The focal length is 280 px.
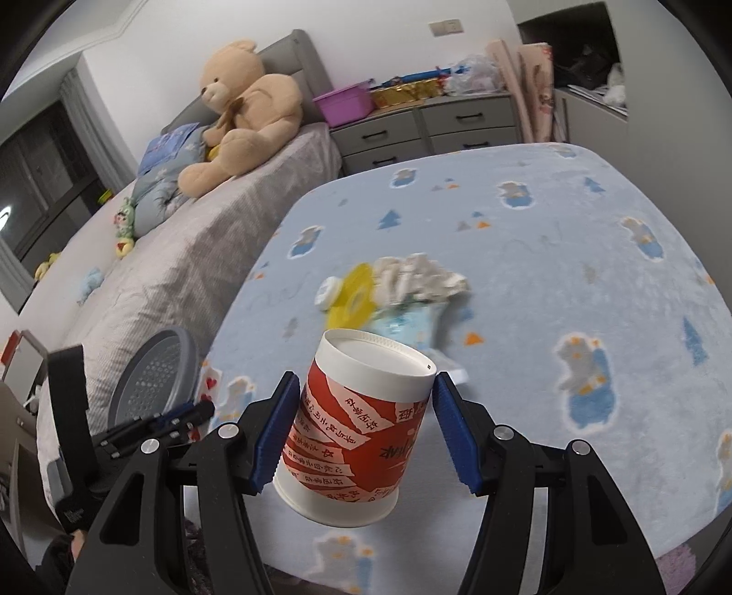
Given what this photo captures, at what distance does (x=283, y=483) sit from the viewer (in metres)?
0.109

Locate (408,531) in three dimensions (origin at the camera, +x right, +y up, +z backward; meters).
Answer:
(0.029, -0.155, -0.147)

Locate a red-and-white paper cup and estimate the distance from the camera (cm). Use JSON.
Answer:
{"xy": [362, 430], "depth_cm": 9.9}

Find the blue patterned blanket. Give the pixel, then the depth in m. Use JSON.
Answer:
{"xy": [526, 238], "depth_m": 0.289}

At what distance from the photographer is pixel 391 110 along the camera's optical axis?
1.120 m

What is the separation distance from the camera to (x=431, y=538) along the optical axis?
13.8cm

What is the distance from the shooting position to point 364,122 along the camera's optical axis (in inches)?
45.67

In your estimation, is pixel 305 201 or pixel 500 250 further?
pixel 305 201

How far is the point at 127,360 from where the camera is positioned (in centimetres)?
43.7

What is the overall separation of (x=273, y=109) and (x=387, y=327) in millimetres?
1333

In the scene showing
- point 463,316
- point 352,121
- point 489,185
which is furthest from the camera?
point 352,121

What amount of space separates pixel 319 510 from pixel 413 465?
0.101 meters

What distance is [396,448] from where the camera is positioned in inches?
4.12

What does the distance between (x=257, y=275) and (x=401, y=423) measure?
1.334 ft

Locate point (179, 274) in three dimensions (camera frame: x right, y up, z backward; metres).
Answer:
(-0.463, 0.078, -0.583)

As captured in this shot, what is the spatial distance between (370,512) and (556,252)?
0.303m

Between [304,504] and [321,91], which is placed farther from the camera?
[321,91]

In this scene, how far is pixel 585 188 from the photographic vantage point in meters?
0.310

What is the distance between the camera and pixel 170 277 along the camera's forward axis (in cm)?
56.0
